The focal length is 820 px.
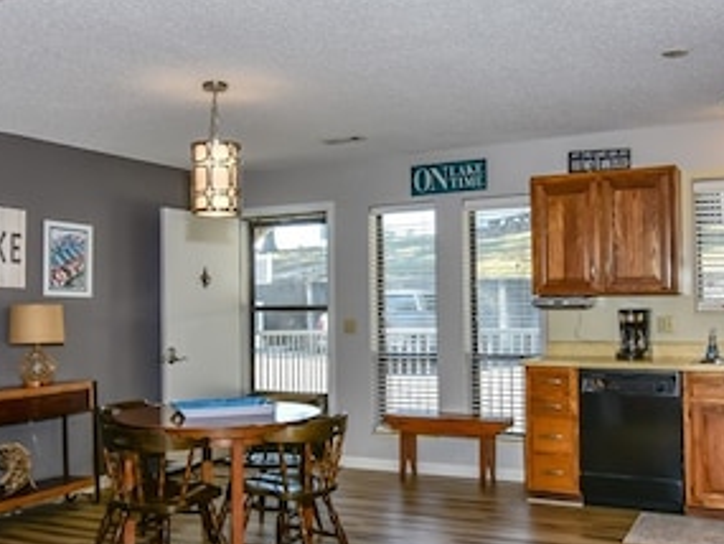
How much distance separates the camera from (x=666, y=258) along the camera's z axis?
526 cm

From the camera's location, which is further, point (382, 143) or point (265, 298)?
point (265, 298)

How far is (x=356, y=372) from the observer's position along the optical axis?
6.54m

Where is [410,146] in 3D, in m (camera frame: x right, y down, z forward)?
(0.35, -0.90, 6.03)

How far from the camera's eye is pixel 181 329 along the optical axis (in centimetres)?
617

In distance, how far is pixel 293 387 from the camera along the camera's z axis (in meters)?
6.91

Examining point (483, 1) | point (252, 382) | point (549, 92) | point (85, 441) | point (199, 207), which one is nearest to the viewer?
point (483, 1)

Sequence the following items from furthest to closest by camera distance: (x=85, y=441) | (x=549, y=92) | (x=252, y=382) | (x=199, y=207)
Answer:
(x=252, y=382), (x=85, y=441), (x=549, y=92), (x=199, y=207)

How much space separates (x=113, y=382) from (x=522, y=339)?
3032 millimetres

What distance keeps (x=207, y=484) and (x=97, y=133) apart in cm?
263

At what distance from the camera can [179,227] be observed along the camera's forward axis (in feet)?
20.4

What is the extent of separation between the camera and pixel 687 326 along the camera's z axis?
549cm

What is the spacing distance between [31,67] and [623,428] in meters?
3.90

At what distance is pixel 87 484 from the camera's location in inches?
205

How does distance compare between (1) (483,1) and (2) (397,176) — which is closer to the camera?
(1) (483,1)

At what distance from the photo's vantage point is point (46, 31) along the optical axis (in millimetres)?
3449

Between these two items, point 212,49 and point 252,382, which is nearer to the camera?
point 212,49

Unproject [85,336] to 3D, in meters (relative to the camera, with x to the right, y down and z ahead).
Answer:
(-1.97, 0.47, 5.76)

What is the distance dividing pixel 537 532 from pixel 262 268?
3503 mm

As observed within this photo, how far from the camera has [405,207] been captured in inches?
254

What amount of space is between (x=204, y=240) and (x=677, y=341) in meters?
3.56

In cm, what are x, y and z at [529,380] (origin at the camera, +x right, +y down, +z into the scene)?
(110, 72, 537)

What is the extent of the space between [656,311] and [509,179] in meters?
1.39
